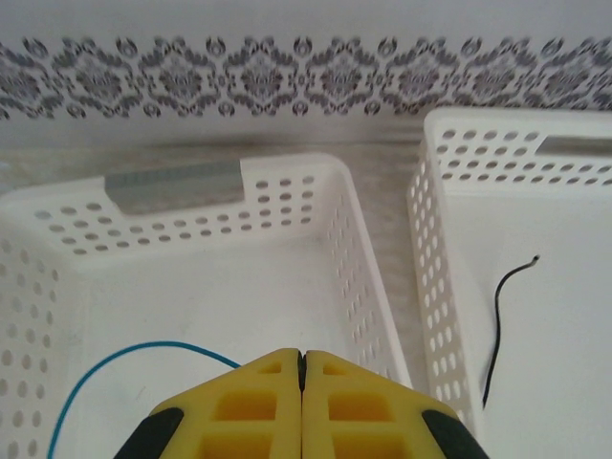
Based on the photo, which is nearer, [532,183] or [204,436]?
[204,436]

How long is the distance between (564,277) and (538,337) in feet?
0.183

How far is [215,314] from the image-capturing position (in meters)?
0.265

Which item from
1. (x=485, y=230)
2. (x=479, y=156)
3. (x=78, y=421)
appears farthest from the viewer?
(x=485, y=230)

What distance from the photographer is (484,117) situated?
0.828 feet

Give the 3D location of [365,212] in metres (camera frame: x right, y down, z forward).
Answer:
(0.054, -0.016, 0.310)

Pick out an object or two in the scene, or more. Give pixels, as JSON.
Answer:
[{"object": "blue cable", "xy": [124, 351]}, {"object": "black cable", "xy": [498, 327]}]

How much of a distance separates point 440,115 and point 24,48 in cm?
28.2

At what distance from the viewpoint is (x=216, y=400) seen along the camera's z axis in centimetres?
6.7

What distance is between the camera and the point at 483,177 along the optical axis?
0.985ft

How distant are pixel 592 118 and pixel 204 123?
28.8 cm

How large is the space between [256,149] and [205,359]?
0.185m

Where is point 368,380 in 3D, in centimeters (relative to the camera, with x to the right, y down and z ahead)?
(1.4, 2.9, 7.5)

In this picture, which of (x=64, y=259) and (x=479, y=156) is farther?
(x=479, y=156)

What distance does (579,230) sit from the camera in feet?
0.996

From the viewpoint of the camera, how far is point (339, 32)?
250mm

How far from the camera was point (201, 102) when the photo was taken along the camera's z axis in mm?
297

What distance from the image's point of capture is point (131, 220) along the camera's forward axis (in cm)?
24.7
